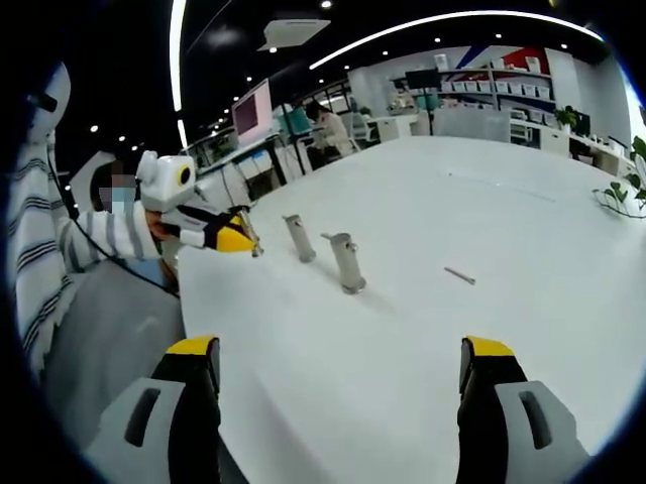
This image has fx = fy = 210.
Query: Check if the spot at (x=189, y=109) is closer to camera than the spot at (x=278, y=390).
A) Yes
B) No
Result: B) No
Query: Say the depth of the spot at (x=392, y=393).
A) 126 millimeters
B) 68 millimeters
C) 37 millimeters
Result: A) 126 millimeters
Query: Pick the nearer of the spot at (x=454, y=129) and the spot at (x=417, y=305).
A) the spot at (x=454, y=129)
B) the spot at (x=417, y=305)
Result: B) the spot at (x=417, y=305)
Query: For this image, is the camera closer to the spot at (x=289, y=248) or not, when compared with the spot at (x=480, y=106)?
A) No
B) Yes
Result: B) Yes
